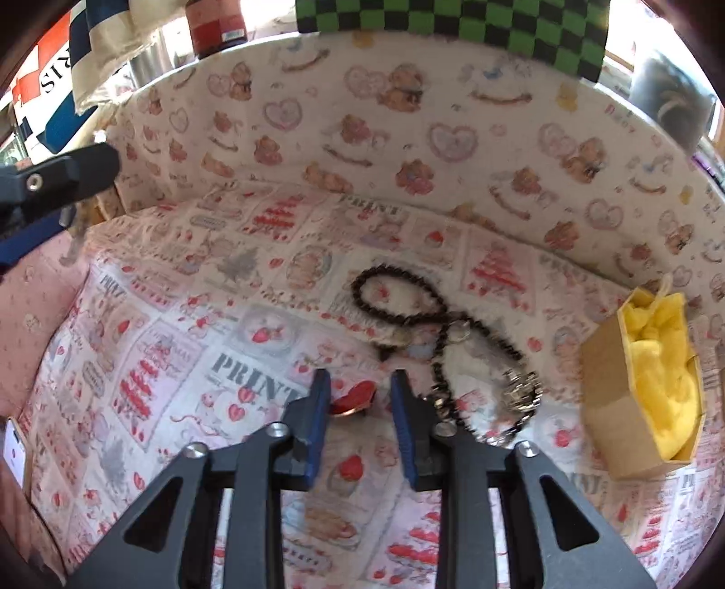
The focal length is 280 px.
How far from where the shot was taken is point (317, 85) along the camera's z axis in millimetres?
149

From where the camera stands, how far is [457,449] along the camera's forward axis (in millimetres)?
66

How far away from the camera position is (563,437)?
0.107 metres

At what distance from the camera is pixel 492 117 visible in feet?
0.431

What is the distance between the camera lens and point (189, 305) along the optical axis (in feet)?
0.520

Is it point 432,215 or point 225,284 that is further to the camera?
point 432,215

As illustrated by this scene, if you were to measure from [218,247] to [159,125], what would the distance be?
0.635ft

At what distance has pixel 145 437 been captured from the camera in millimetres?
102

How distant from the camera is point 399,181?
20.1 centimetres

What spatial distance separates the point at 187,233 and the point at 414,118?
0.205 m

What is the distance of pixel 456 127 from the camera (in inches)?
5.83

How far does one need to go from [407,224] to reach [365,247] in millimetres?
42

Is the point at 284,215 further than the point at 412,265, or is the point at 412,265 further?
the point at 284,215

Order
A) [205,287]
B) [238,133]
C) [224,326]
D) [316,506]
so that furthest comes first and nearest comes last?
[238,133], [205,287], [224,326], [316,506]

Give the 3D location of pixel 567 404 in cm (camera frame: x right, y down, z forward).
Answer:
(11.7, 5.5, 11.7)

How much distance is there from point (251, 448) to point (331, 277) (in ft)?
0.390

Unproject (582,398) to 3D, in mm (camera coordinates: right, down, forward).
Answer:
(129, 53, 117)
